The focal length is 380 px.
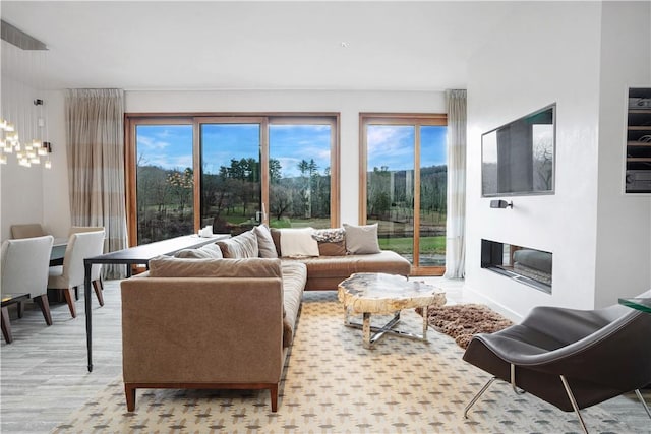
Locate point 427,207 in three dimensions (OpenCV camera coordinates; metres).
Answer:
(1.61, -0.14, 5.93)

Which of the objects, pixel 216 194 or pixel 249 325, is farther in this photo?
pixel 216 194

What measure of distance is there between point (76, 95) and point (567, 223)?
6459mm

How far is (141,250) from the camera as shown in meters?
3.07

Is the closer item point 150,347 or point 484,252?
point 150,347

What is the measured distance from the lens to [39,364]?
2707 mm

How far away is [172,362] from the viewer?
79.3 inches

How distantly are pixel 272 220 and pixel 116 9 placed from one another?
331 cm

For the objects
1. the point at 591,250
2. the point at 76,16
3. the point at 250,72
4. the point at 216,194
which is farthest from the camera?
the point at 216,194

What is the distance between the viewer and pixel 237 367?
2.01 metres

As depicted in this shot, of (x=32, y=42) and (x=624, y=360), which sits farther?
(x=32, y=42)

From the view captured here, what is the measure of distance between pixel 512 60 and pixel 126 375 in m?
3.96

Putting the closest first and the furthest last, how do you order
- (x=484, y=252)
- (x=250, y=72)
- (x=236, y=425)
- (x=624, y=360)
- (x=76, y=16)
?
1. (x=624, y=360)
2. (x=236, y=425)
3. (x=76, y=16)
4. (x=484, y=252)
5. (x=250, y=72)

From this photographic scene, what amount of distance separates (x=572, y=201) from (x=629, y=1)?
131 centimetres

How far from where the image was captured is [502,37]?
12.1 feet

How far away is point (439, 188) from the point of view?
5.94 meters

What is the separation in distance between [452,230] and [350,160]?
1889 mm

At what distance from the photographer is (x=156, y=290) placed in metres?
1.98

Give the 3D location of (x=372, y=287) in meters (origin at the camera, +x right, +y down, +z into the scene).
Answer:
(0.40, 0.60, 3.20)

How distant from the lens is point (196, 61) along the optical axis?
457cm

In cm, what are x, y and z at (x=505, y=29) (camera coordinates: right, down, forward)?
(173, -181, 363)

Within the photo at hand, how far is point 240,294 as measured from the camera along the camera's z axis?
1.98 m

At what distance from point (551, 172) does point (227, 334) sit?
8.58 ft
